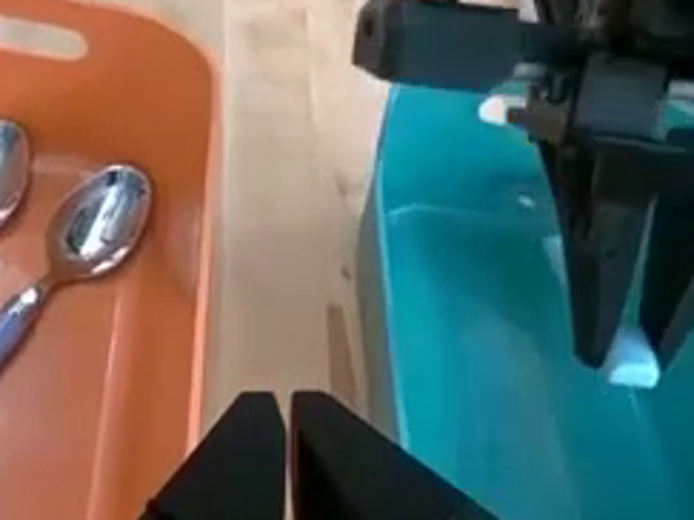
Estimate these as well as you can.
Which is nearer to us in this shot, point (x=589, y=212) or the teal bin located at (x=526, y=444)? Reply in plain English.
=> Of point (x=589, y=212) and the teal bin located at (x=526, y=444), the one in front from the camera's view is point (x=589, y=212).
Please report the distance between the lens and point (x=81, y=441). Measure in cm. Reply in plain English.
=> In camera coordinates, point (x=81, y=441) has a depth of 31.2 cm.
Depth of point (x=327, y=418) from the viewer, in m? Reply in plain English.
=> The distance from the camera to point (x=327, y=418) is 0.096 m.
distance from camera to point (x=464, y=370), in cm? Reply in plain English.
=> The range from the camera to point (x=464, y=370) is 38.6 cm.
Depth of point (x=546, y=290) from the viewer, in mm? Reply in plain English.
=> In this image, the depth of point (x=546, y=290) is roughly 424 mm.
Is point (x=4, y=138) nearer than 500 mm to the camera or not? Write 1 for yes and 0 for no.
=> 1
